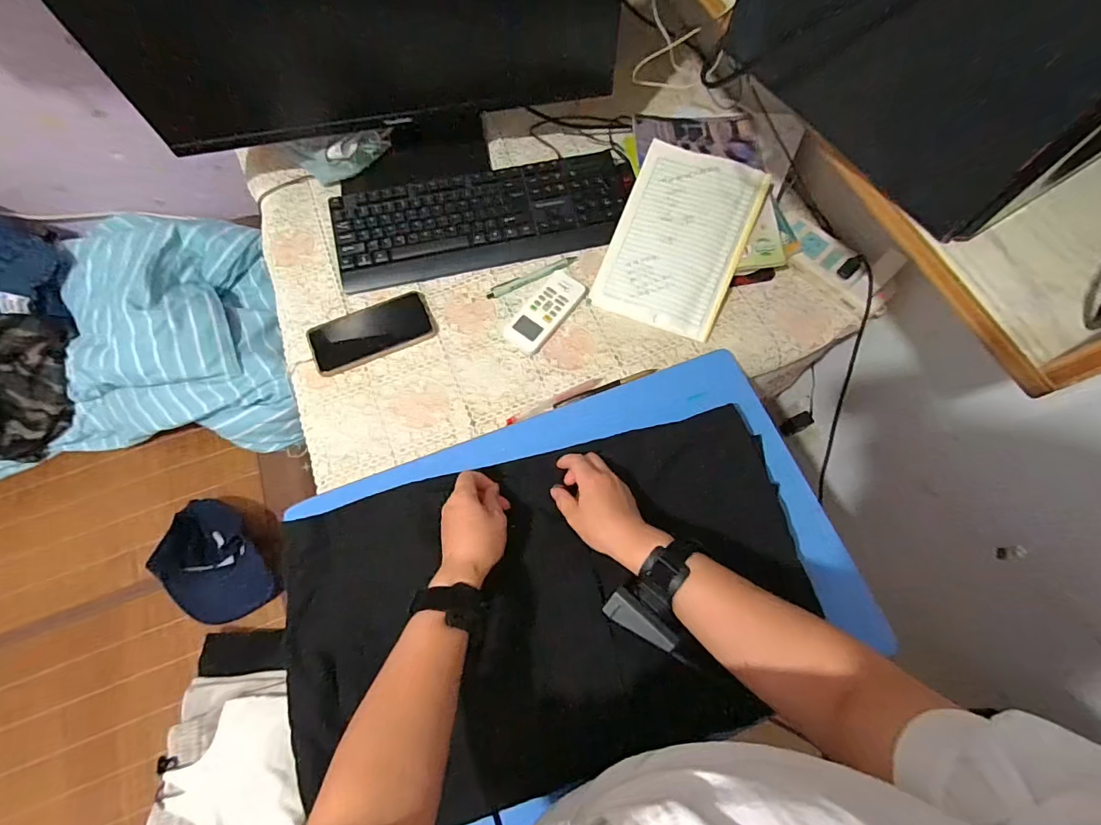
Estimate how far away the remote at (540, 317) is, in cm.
66.5
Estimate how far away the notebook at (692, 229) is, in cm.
67.5
